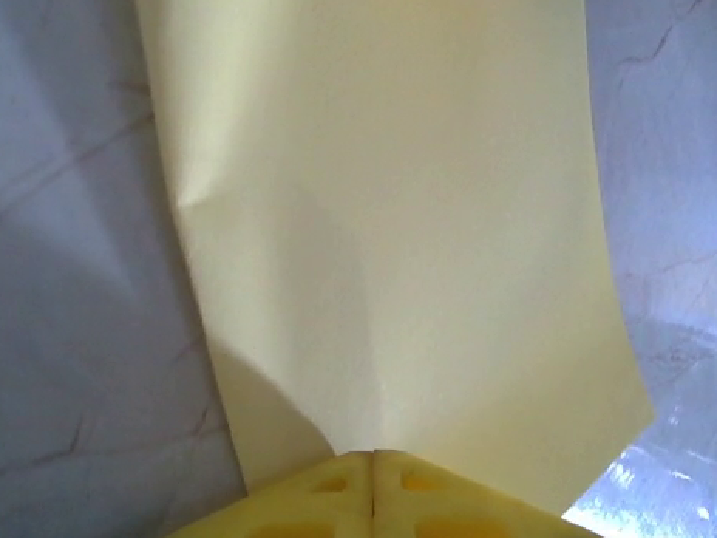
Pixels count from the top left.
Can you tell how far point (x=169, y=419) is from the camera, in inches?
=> About 2.8 in
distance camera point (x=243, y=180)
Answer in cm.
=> About 7.4 cm
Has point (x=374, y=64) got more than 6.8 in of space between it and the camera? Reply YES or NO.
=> NO
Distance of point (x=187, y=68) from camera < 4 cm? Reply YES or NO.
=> NO
